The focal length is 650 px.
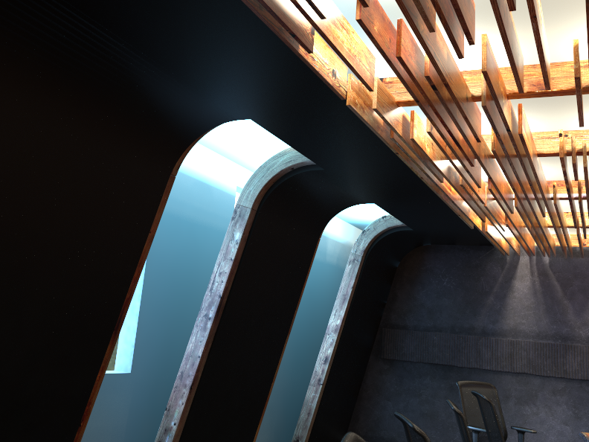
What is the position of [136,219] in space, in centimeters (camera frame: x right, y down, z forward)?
(-114, -1, 470)

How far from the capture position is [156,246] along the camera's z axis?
6.76 metres

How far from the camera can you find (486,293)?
996 centimetres

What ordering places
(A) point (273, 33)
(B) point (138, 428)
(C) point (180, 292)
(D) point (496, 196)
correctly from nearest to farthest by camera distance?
(A) point (273, 33) < (D) point (496, 196) < (B) point (138, 428) < (C) point (180, 292)

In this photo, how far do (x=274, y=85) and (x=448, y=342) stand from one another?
703 cm

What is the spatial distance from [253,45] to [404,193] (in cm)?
363

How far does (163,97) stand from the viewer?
4.23 metres

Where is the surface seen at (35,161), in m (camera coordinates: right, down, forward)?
(-1.52, -0.34, 3.76)

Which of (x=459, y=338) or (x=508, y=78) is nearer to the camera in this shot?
(x=508, y=78)

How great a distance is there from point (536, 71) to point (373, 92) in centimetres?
99

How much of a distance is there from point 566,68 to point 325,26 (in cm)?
173

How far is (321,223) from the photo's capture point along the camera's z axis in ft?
24.5

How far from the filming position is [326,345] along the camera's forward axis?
910 centimetres

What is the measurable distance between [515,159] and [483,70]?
198 centimetres

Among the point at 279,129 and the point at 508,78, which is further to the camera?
the point at 279,129

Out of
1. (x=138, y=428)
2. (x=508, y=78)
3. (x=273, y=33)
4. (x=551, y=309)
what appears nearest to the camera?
(x=273, y=33)

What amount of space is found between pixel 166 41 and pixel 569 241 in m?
6.72

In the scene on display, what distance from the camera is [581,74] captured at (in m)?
3.67

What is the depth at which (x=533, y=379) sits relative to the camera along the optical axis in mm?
9526

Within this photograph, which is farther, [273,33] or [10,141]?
[10,141]

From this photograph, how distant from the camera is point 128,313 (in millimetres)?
6582

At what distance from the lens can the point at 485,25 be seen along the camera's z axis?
4098 mm

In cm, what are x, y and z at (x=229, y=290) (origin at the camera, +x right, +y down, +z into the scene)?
(-61, 64, 619)
